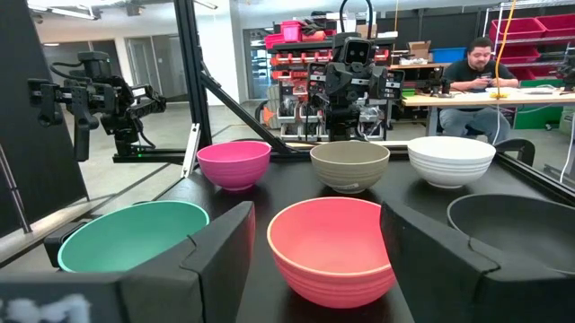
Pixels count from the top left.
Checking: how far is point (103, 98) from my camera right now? Its depth is about 66.1 cm.
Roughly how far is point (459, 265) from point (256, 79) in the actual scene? Straight line: 520.4 cm.
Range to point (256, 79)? 502.0 cm, roughly.
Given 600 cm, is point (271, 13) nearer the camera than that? yes
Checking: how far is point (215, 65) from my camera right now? I'd estimate 494.6 cm.
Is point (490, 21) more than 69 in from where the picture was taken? yes
